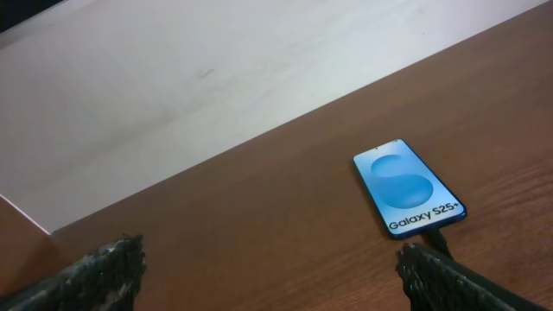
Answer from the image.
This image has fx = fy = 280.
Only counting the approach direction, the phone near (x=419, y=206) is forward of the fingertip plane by 16.9 centimetres.
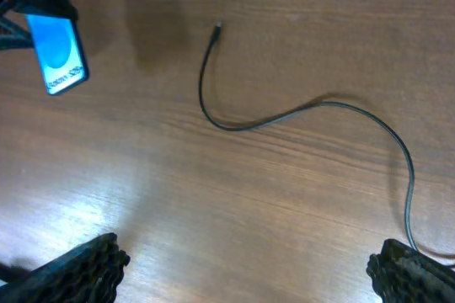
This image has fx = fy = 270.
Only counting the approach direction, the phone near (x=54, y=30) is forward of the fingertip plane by 28.4 centimetres.
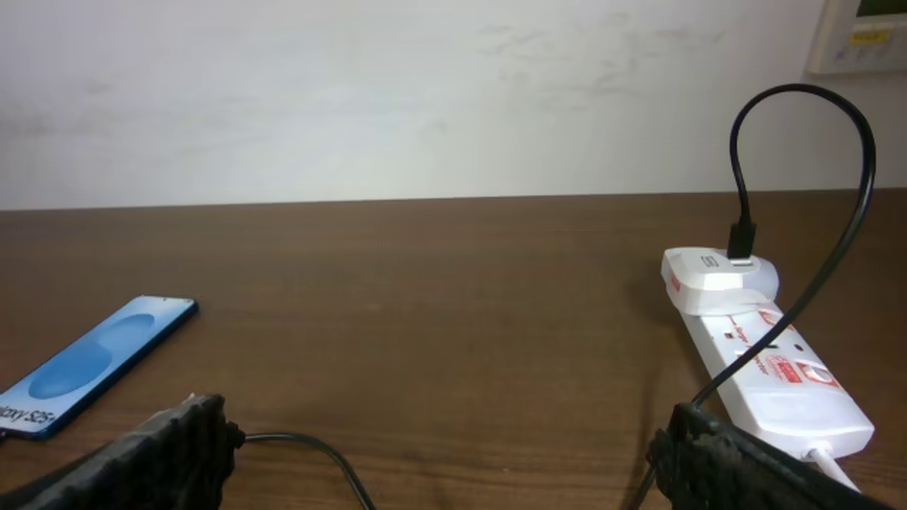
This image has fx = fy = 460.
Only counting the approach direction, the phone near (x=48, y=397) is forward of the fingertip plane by 19.1 centimetres.
